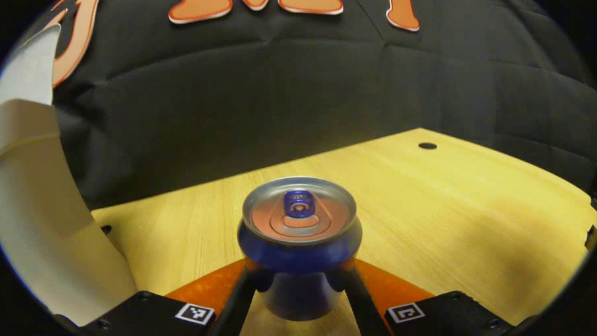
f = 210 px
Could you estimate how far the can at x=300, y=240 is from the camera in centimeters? 8.4 cm
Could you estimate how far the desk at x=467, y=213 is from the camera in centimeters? 26.1 cm
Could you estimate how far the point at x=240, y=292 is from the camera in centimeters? 9.2 cm
